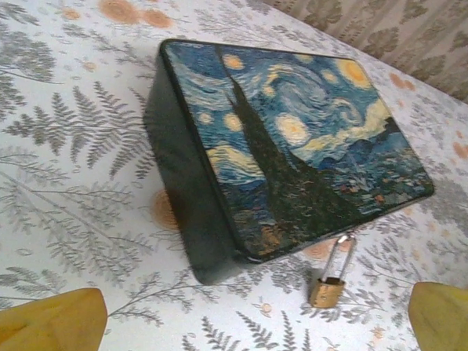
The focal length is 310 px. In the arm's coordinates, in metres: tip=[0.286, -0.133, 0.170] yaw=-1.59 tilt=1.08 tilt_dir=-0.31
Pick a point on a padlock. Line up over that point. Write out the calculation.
Padlock: at (327, 290)
Spot straight below the gripper: (150, 342)
Offset right in the image ≈ 0.141 m
Offset up in the image ≈ 0.046 m
Image right, in the arm's axes = (cos(yaw), sin(yaw)) = (cos(-1.59), sin(-1.59)) = (-0.019, -1.000)
Image up, in the arm's axes = (-sin(yaw), cos(yaw)) = (1.000, -0.019)
Move = offset right × image right + offset up × image up = 0.141 × (-0.019, -1.000) + 0.046 × (1.000, -0.019) = (0.043, -0.142) m
Goal = tip + move = (0.286, -0.133) + (0.043, -0.142) = (0.329, -0.275) m
Distance to move = √(0.043² + (-0.142)²) = 0.148 m
Lined up before the move (within 0.02 m)? 0.148 ≥ 0.02, so no
